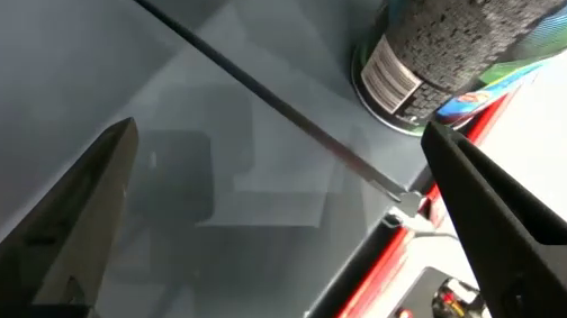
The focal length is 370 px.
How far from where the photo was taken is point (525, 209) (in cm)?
9.6

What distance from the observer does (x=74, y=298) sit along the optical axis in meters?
0.080

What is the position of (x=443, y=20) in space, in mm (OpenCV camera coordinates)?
(50, -43, 119)

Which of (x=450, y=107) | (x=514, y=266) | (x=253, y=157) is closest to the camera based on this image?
(x=514, y=266)

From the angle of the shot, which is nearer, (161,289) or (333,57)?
(161,289)

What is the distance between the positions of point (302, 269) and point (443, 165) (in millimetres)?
78

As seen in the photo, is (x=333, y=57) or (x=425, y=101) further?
(x=333, y=57)

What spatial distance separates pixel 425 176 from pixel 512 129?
0.058m

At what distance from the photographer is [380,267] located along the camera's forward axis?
17.2cm

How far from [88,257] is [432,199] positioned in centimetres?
15.2

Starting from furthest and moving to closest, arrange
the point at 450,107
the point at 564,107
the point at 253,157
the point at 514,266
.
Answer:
1. the point at 564,107
2. the point at 253,157
3. the point at 450,107
4. the point at 514,266

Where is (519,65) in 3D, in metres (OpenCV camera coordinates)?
(0.076, -0.030, 0.125)

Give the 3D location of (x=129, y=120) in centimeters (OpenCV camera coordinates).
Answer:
(-5.0, -1.2, 11.9)

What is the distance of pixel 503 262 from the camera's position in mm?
92

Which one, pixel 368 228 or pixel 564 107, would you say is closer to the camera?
pixel 368 228

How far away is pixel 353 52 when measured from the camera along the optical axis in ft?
0.652

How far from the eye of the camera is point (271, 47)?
196 millimetres

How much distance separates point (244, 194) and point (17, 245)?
106 millimetres

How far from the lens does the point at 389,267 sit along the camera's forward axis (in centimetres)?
17.4

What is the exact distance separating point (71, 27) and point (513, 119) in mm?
239

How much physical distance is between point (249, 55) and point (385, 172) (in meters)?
0.091

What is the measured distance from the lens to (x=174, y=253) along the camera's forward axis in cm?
16.4

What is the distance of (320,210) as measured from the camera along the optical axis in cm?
17.3
